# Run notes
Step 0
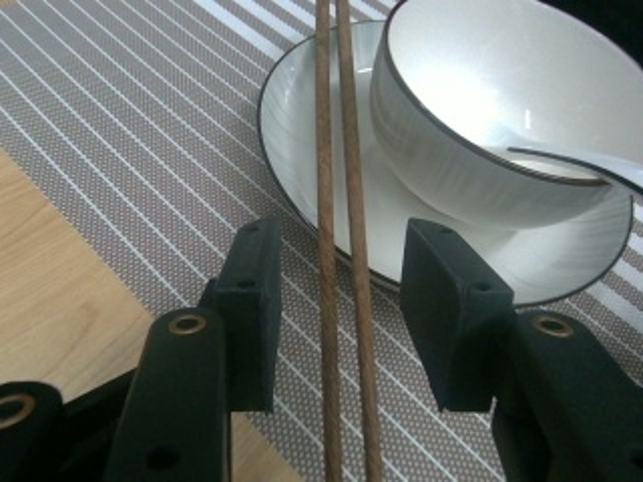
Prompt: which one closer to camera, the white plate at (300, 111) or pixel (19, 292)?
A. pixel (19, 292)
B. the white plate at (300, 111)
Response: A

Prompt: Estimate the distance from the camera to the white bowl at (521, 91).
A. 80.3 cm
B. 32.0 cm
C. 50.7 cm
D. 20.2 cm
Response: D

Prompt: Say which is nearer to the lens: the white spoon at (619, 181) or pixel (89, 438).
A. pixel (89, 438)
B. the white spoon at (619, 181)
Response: A

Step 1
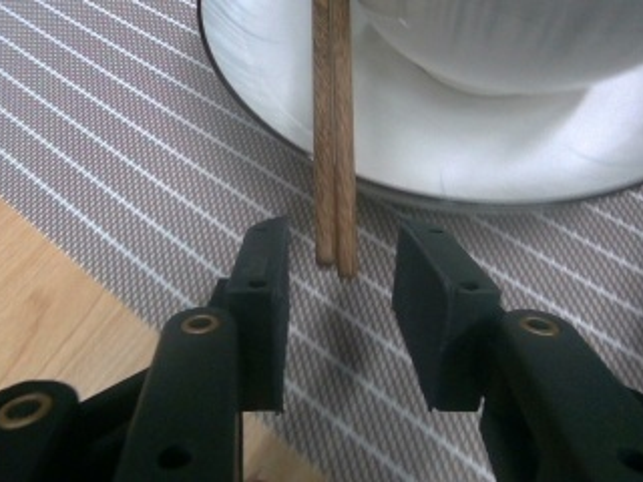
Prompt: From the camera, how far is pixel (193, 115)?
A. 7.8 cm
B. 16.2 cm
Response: B

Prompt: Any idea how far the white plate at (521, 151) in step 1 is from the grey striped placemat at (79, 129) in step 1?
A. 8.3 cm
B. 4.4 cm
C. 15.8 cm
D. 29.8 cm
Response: C

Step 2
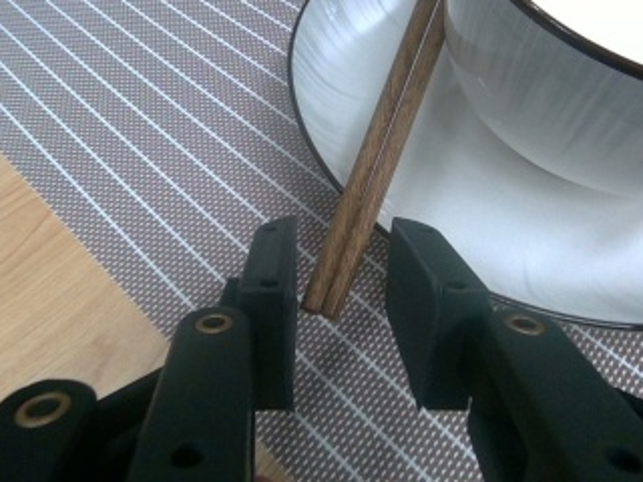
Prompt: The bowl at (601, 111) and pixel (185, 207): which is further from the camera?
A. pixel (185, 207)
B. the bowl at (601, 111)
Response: A

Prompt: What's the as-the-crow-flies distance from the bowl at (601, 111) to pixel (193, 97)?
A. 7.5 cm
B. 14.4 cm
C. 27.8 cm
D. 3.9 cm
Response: B

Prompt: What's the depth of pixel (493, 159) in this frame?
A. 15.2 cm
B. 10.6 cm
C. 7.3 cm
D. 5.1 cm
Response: A

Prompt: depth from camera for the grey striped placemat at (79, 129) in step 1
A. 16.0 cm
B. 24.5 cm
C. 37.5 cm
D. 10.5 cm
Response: A

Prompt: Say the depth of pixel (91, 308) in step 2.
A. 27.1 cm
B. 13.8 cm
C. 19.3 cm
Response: B

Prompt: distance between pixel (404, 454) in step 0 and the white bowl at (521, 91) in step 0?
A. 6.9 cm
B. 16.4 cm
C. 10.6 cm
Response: B

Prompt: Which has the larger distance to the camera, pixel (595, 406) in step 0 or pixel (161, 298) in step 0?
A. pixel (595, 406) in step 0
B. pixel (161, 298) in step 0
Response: B

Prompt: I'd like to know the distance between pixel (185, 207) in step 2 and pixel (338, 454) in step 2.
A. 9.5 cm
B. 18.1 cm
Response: A

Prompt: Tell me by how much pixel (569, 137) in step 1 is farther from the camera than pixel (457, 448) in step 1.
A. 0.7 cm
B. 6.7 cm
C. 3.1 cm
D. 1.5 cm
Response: C

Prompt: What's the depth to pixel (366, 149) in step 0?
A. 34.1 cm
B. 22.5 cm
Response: B

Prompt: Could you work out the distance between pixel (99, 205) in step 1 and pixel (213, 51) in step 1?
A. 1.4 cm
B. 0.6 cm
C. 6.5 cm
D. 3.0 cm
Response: C

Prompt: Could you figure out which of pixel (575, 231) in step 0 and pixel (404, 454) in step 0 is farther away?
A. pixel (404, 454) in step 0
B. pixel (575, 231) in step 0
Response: B

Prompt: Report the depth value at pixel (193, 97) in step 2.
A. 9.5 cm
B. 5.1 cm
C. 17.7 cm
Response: C

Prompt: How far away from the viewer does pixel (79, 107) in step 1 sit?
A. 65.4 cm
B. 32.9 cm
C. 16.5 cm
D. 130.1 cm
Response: C

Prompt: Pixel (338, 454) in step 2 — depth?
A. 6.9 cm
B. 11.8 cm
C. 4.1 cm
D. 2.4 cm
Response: B

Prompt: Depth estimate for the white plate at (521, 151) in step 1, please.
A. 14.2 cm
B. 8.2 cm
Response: A

